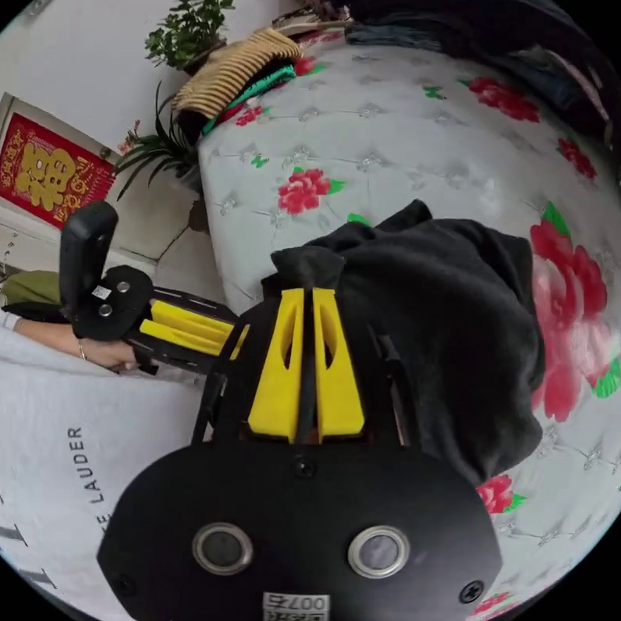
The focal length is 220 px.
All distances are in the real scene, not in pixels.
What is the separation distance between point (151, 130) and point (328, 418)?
148.1cm

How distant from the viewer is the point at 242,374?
0.245 feet

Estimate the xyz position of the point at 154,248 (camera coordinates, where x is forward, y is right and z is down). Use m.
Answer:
(1.680, -1.460, -0.566)

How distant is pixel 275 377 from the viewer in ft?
0.24

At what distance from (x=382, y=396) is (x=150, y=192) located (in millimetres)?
1858

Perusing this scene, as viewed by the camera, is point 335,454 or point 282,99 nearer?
point 335,454

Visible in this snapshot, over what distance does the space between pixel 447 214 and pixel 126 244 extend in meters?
2.17

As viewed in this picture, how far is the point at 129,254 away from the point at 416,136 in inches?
87.34

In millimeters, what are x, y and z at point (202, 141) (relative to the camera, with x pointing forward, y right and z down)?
(473, -310, -489)

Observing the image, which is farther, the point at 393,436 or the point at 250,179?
the point at 250,179

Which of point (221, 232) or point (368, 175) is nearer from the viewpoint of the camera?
point (368, 175)

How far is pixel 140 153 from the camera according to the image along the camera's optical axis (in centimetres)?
83.3

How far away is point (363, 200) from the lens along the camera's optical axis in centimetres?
26.0

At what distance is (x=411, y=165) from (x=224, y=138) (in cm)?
46.9

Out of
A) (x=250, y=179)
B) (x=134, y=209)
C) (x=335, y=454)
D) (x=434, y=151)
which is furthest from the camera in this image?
(x=134, y=209)

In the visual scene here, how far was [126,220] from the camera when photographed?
1244mm

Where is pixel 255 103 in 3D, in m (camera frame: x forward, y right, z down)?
(0.416, -0.140, -0.554)

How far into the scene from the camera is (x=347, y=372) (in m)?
0.08

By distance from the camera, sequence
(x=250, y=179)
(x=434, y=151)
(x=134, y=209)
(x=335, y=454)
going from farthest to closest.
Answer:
(x=134, y=209)
(x=250, y=179)
(x=434, y=151)
(x=335, y=454)

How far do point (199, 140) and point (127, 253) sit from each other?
64.97 inches

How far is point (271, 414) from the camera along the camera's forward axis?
6.4 centimetres

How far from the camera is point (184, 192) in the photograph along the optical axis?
117.2 cm

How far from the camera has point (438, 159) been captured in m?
0.23
